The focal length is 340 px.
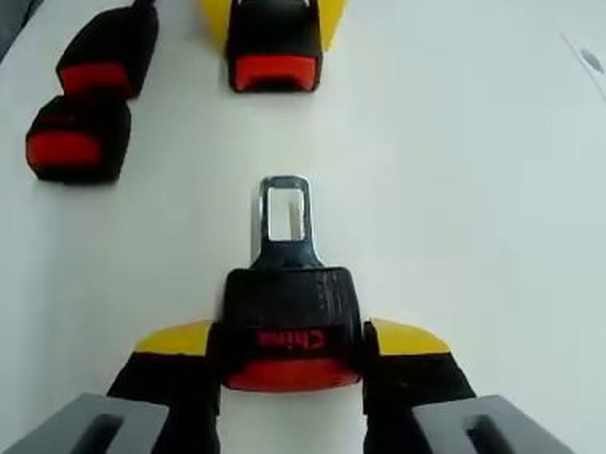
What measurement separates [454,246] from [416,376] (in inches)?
3.79

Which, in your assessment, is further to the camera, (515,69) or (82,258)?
(515,69)

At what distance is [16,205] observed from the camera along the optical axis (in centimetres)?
13.7

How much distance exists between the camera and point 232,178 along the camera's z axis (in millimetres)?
160

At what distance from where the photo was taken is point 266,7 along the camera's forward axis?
17.3 centimetres

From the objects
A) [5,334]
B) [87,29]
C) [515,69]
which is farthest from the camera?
[515,69]

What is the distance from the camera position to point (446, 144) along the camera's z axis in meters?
0.186

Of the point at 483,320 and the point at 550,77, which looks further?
the point at 550,77

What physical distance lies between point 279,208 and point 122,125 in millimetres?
89

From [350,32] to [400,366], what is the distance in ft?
0.715

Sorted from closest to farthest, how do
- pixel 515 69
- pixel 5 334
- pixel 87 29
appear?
1. pixel 5 334
2. pixel 87 29
3. pixel 515 69

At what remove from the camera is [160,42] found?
19.3 cm

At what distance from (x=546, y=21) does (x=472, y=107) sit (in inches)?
9.59

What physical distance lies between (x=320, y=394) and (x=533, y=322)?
0.119 meters

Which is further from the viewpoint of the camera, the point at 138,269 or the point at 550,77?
the point at 550,77

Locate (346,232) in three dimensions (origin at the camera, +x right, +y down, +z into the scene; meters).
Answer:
(0.020, 0.003, 0.156)

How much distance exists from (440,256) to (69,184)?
7.59 inches

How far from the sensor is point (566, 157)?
0.202 m

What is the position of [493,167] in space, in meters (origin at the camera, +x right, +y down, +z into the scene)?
(0.119, -0.033, 0.185)

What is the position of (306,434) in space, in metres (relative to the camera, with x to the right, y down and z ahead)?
(0.003, 0.084, 0.119)

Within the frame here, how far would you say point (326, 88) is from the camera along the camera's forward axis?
190 mm

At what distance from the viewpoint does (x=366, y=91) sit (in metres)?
0.194

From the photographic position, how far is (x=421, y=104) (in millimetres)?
196
